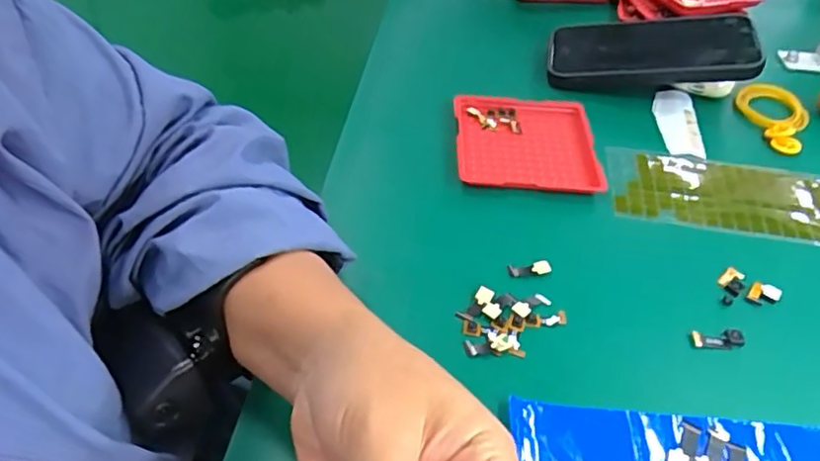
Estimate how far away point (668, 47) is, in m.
0.479
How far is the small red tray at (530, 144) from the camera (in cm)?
43.1
